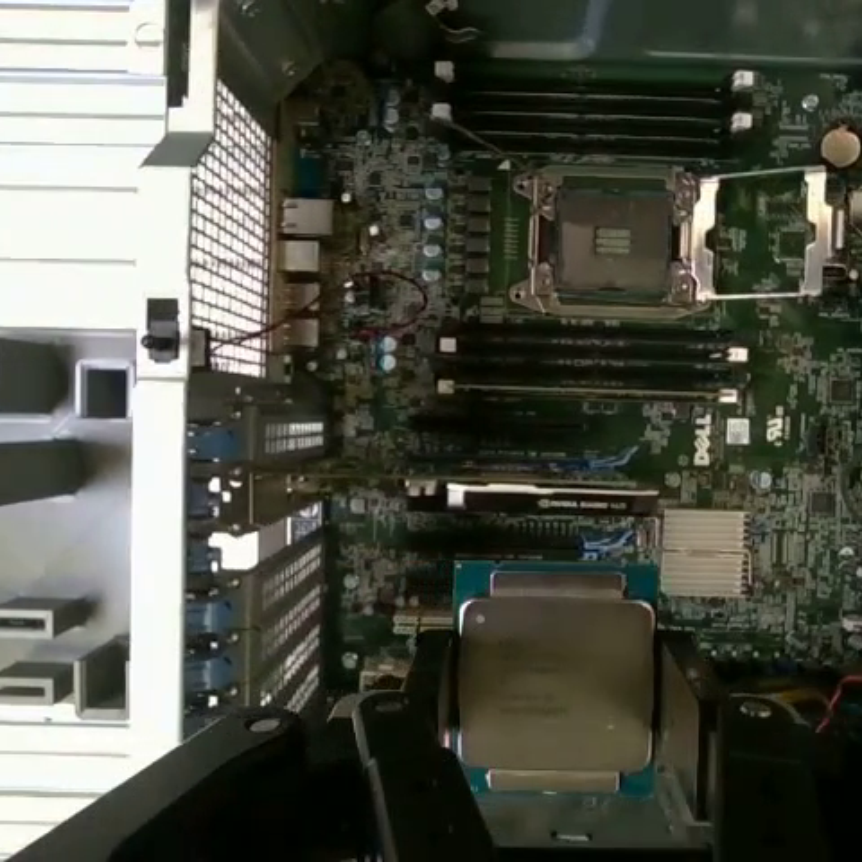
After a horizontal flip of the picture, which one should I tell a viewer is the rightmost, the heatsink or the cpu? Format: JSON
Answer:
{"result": "the cpu"}
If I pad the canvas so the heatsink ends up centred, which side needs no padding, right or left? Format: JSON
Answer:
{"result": "left"}
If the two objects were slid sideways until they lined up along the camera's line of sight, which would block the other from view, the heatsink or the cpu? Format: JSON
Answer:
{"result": "the cpu"}
